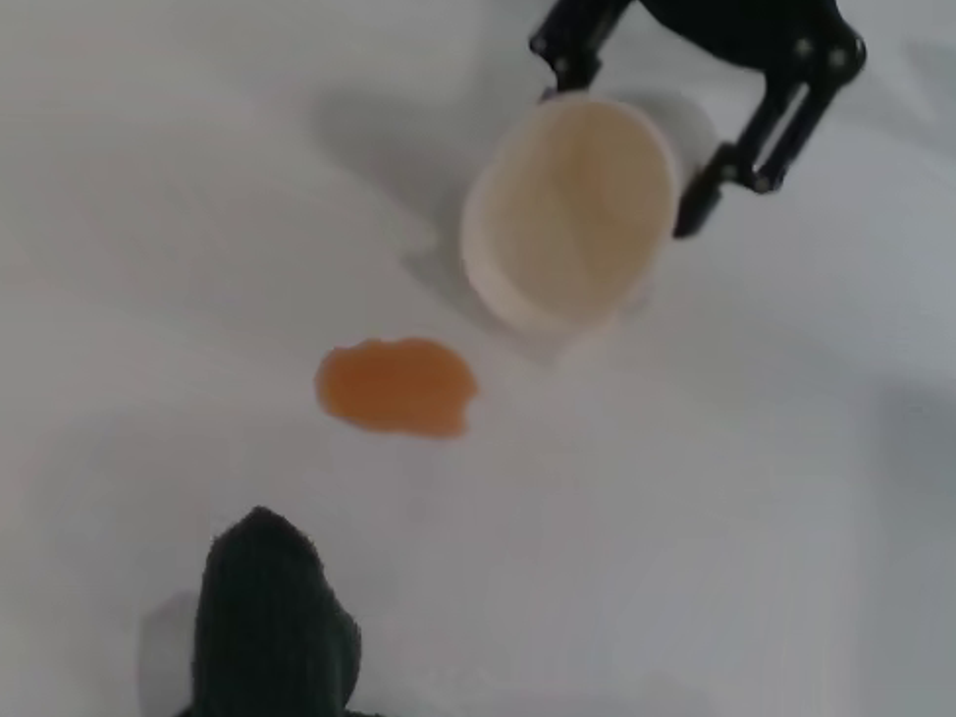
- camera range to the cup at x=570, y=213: 38.8 cm
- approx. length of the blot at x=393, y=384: 4.9 cm
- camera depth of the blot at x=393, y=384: 34.9 cm
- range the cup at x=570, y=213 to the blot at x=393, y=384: 8.4 cm
